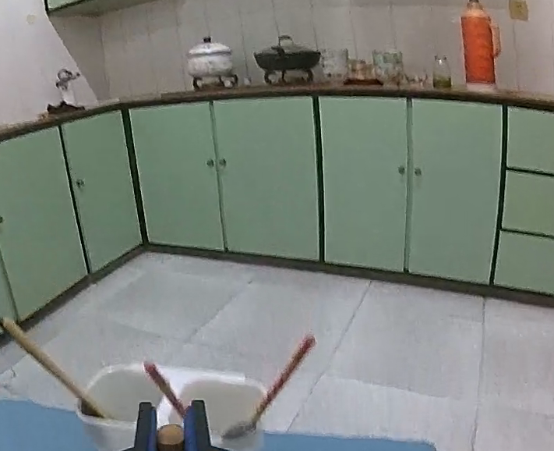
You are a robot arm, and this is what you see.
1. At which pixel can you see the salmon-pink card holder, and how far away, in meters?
No salmon-pink card holder in view, so I can't say.
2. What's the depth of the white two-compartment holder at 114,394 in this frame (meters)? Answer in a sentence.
The camera is separated from the white two-compartment holder at 114,394 by 0.37 metres.
